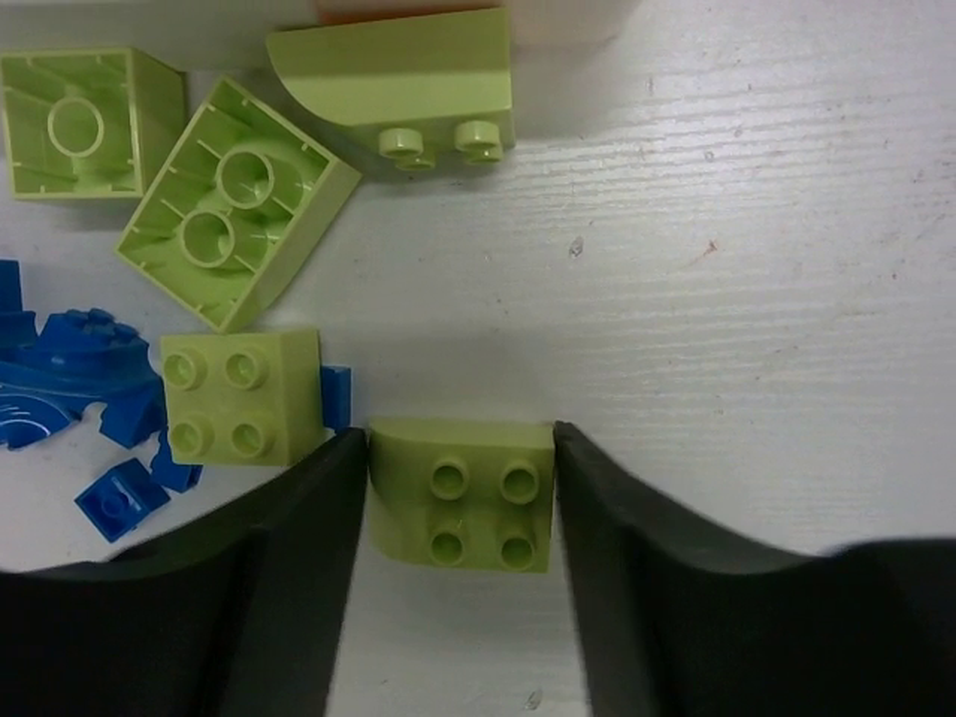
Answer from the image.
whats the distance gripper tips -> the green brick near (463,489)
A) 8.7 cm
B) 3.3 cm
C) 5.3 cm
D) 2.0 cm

D

